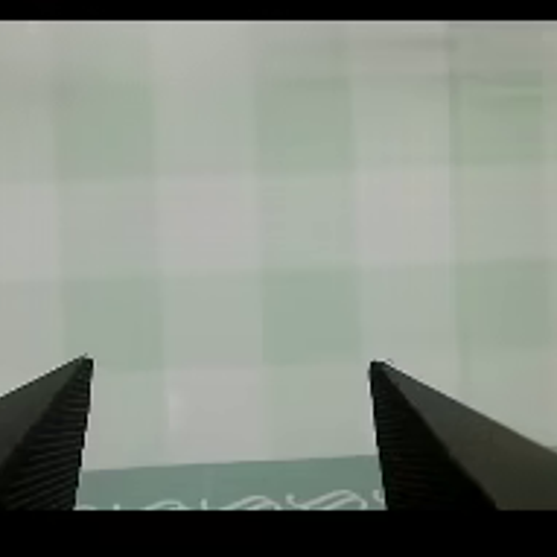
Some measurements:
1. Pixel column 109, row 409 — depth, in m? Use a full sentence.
Pixel column 109, row 409 is at a depth of 0.276 meters.
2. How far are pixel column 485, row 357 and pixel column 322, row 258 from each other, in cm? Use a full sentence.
Pixel column 485, row 357 and pixel column 322, row 258 are 7.8 centimeters apart.
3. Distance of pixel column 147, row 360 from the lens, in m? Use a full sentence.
The distance from the camera to pixel column 147, row 360 is 0.277 meters.
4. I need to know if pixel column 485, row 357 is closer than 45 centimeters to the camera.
Yes
